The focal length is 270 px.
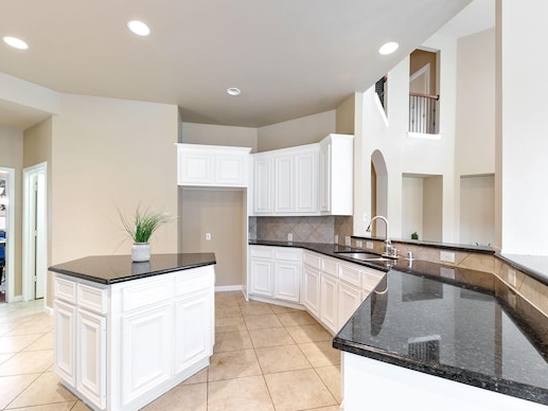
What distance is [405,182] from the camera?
22.5 feet

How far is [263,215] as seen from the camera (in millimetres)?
4283

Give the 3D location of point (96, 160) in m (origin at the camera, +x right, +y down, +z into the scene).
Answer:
(-2.37, -0.60, 3.52)

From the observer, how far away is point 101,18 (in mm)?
2174

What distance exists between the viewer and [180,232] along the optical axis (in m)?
4.20

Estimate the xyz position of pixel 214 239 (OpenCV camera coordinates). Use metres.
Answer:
(-1.03, 0.60, 4.55)

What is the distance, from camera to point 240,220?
4675mm

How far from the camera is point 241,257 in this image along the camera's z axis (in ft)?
15.4

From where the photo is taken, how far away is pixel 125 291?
1.68 m

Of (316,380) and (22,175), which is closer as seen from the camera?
(316,380)

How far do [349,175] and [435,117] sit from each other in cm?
437

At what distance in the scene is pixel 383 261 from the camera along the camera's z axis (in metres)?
2.47

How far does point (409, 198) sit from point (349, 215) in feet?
13.3

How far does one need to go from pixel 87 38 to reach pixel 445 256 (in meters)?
3.66

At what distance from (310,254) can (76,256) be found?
308 cm

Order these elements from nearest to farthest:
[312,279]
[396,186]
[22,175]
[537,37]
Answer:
1. [537,37]
2. [312,279]
3. [22,175]
4. [396,186]

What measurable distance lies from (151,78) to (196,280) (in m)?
2.44

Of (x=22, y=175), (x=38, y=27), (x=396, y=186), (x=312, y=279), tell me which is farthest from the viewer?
(x=396, y=186)

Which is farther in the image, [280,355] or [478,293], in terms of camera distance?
[280,355]

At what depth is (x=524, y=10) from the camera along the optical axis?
6.09ft

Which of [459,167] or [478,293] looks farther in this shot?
[459,167]

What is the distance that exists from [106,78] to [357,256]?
3478 mm

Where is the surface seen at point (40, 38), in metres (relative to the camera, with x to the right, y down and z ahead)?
(-2.12, -1.51, 2.40)
